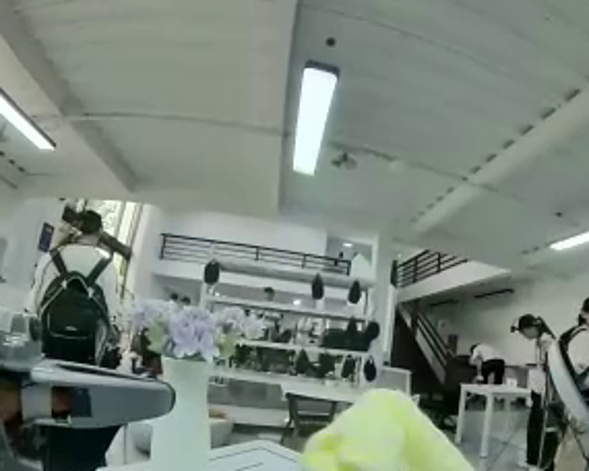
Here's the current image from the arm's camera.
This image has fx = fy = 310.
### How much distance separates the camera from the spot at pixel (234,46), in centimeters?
207.9 centimeters

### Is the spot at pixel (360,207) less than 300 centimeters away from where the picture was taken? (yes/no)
no

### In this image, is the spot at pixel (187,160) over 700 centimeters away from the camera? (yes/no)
no

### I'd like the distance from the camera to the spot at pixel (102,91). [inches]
102.0 inches

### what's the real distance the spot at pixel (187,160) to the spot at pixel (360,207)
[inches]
84.6 inches

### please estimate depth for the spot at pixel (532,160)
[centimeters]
216.9 centimeters

